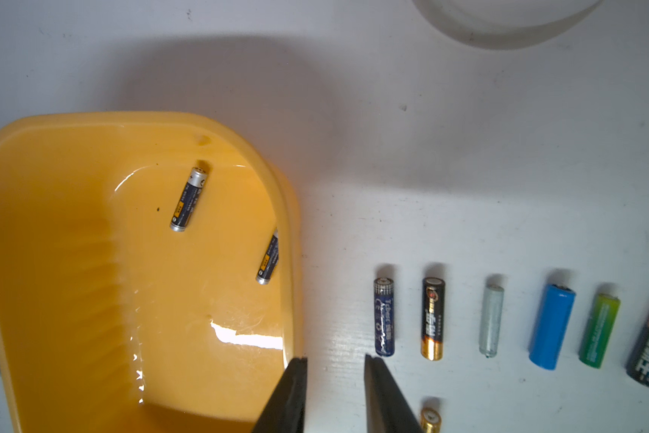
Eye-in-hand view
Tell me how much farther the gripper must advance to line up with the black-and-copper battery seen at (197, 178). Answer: Approximately 9.9 centimetres
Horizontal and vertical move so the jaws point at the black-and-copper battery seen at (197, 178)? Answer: Left: 9.0 centimetres / up: 3.9 centimetres
